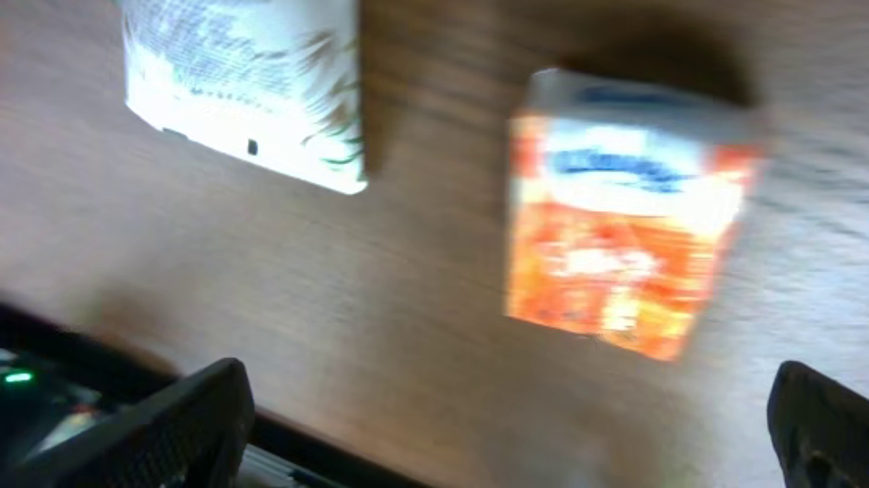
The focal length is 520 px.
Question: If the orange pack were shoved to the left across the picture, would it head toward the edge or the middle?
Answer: the middle

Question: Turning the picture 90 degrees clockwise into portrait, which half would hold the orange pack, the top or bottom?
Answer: bottom

